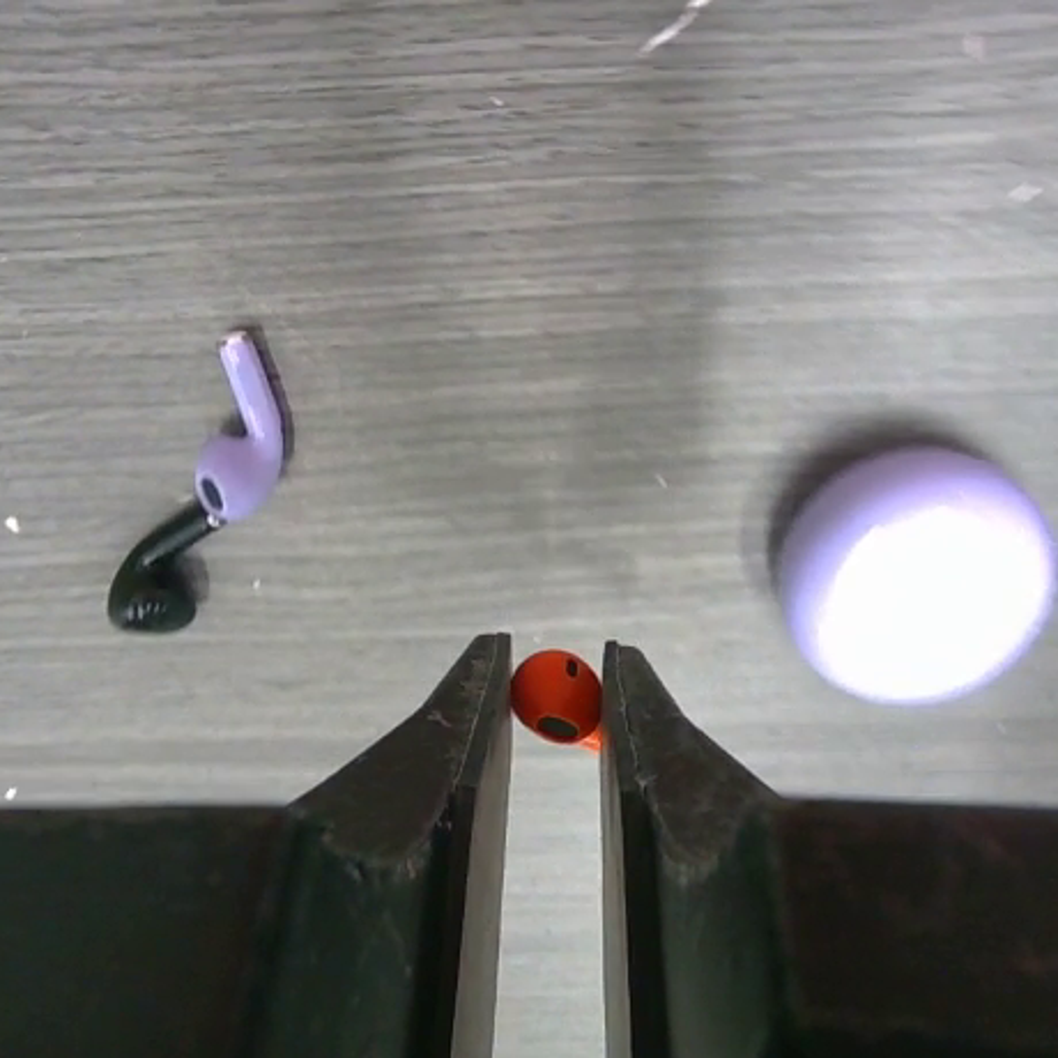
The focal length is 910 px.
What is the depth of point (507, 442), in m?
0.168
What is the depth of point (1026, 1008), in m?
0.031
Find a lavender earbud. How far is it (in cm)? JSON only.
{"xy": [242, 449], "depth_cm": 16.2}
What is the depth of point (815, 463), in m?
0.169
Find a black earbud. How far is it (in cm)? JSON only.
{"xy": [155, 587], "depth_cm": 17.5}
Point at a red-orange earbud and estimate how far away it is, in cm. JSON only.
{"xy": [557, 698], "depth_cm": 13.9}
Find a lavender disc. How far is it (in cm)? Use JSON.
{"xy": [918, 573], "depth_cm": 15.6}
